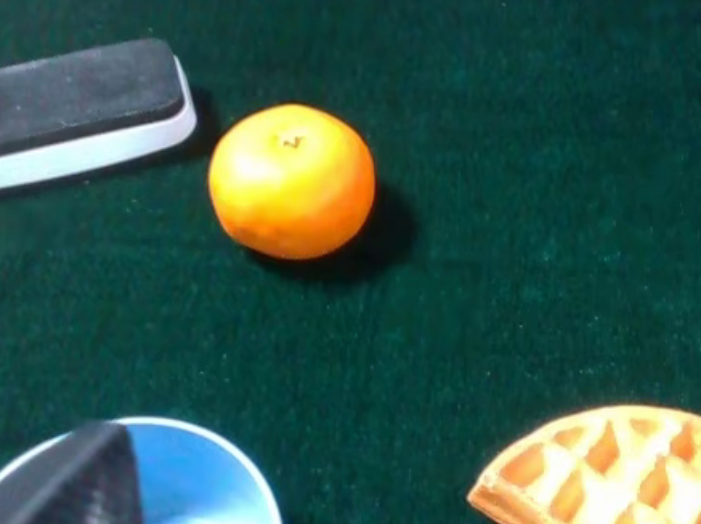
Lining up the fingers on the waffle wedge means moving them 0.05 m right and 0.16 m down.
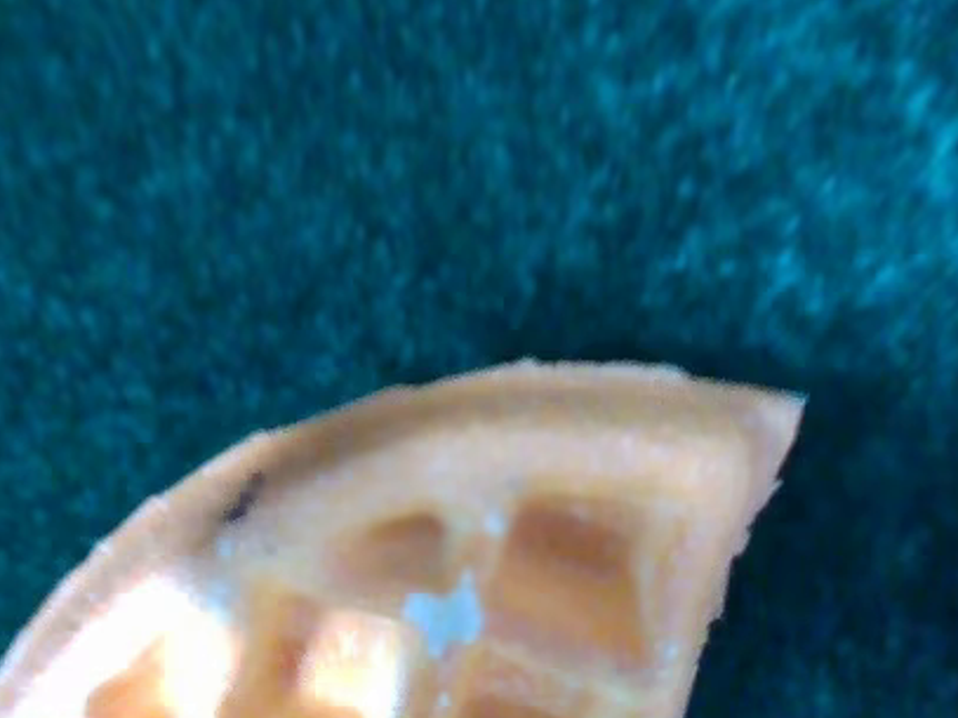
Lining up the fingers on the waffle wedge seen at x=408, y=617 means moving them 0.00 m left and 0.02 m down.
